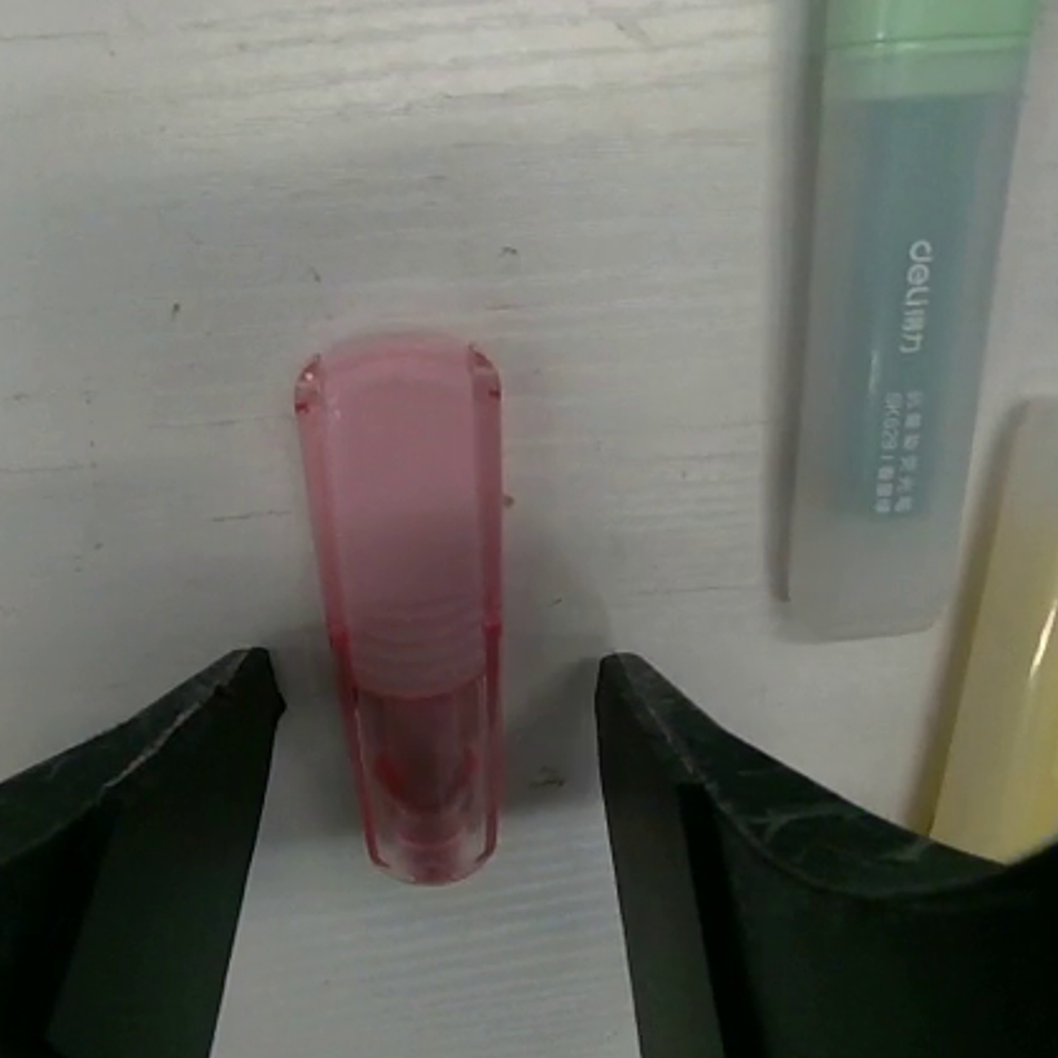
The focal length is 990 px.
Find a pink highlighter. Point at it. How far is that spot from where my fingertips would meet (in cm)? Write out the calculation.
Where the fingertips would meet: pixel (431, 672), depth ~ 14.9 cm
Pink highlighter: pixel (399, 411), depth ~ 12.9 cm
Ahead = object depth - fingertip depth = 12.9 - 14.9 = -2.0 cm
Right of the fingertips ~ -0.4 cm
Down from the fingertips ~ -3.6 cm
Total distance = sqrt(ahead**2 + right**2 + down**2) = sqrt((-2.0)**2 + (-0.4)**2 + (-3.6)**2) = 4.1 cm
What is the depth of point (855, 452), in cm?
13.9
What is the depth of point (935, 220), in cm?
12.1
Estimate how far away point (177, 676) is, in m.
0.15
